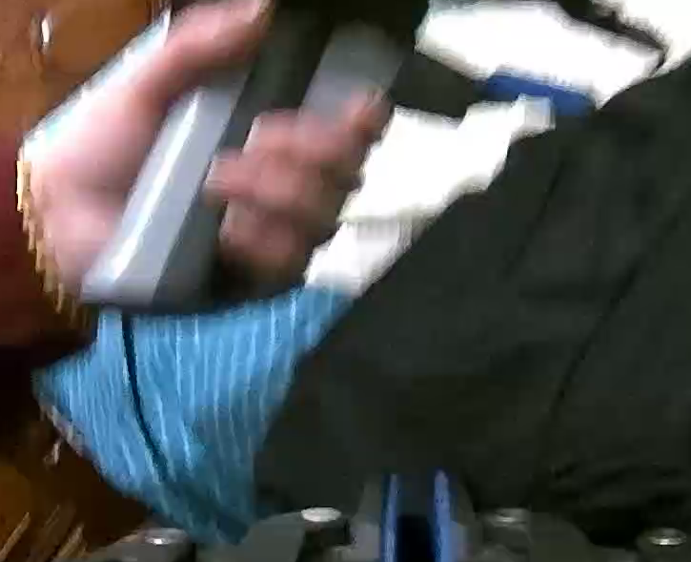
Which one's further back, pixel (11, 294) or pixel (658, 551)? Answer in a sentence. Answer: Of pixel (11, 294) and pixel (658, 551), the one farther from the camera is pixel (11, 294).
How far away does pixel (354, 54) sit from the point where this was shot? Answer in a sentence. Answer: From the viewpoint of this photo, pixel (354, 54) is 24.3 centimeters away.
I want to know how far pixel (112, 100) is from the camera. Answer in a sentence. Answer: Along the camera's viewing axis, pixel (112, 100) is 24.4 centimeters out.
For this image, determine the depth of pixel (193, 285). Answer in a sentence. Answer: Along the camera's viewing axis, pixel (193, 285) is 22.9 centimeters out.
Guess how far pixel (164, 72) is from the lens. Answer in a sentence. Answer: Measured from the camera, pixel (164, 72) is 23.4 centimeters away.
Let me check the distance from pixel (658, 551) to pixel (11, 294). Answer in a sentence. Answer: Between pixel (658, 551) and pixel (11, 294), the distance is 24.4 centimeters.
